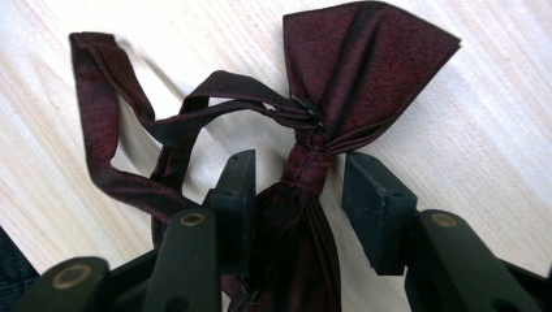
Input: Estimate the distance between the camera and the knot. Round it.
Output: 9 centimetres.
